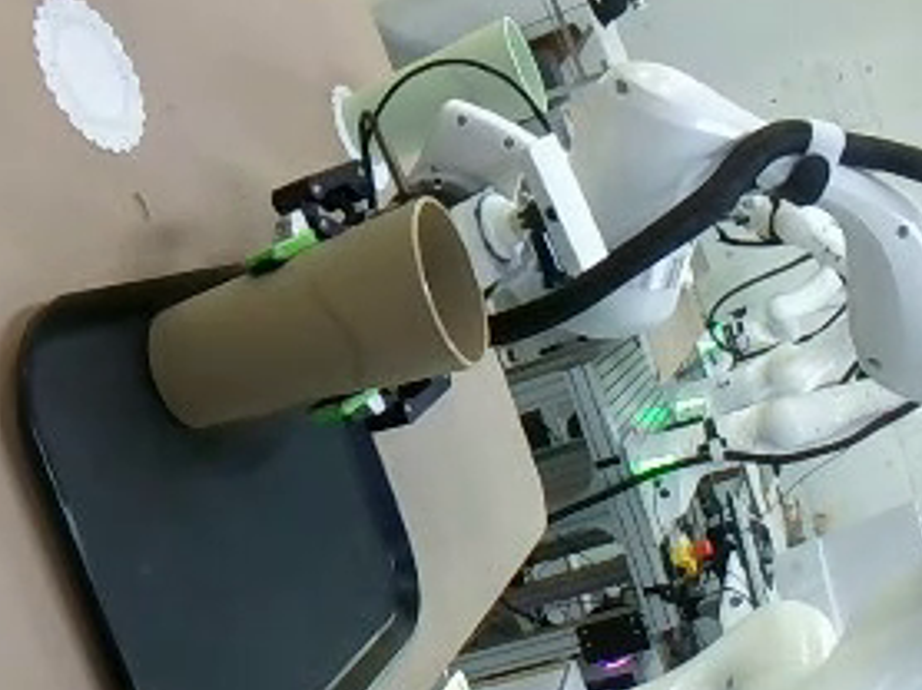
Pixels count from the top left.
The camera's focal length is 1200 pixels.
The estimated width of the tan cup at pixel <379, 310> is 0.07 m.
The black tray at pixel <240, 552> and the tan cup at pixel <379, 310> sit about 0.17 m from each other.
Of the black tray at pixel <240, 552> and the tan cup at pixel <379, 310>, the shallower in depth is the tan cup.
The overall length of the tan cup at pixel <379, 310> works out to 0.17 m.
